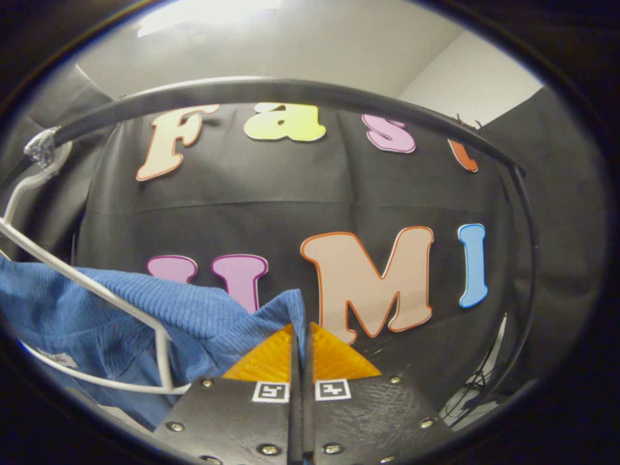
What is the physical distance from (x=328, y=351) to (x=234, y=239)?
0.355m

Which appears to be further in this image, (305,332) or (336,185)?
(336,185)

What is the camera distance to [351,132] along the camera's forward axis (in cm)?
56.0

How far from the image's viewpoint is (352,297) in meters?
0.404

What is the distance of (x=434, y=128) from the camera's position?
0.115 meters

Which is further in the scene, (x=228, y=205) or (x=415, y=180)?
(x=415, y=180)

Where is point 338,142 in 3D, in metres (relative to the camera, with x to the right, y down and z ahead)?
(0.085, -0.292, 0.536)

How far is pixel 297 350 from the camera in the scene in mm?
96

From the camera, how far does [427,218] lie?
48.9 centimetres

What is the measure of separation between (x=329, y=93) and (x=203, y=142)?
1.772 feet

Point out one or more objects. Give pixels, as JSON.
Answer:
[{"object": "white hanger", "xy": [84, 281]}]

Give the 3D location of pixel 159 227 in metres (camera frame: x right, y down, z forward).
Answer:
(-0.358, -0.016, 0.400)

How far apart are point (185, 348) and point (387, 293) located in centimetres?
41.2

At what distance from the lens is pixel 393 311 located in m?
0.420

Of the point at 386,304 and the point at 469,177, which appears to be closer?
the point at 386,304

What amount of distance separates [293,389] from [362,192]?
1.566ft

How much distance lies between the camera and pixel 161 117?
0.490 m

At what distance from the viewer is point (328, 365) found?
3.21 inches
